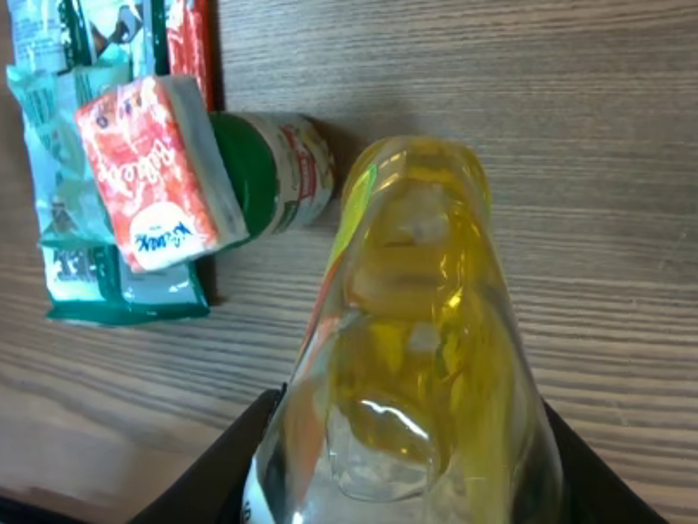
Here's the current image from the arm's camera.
Copying the photo's arrangement of the bottle @ (275,151) and the package @ (163,184) onto a shelf, which side would the package @ (163,184) occupy, left or right?
A) left B) right
-> A) left
Suppose the package @ (163,184) leans over sideways onto the bottle @ (275,151). Which side of the package @ (163,184) should be propped, right or left, camera's view?
A) left B) right
-> B) right
Should the photographer's focus distance for the packet @ (75,227) be set nearer or farther compared with that for the package @ (163,184)?
A) farther B) nearer
-> A) farther
Between the packet @ (75,227) and the image centre, which has the smaller pixel x-coordinate, the object or the centre?
A) the object B) the centre
-> A) the object
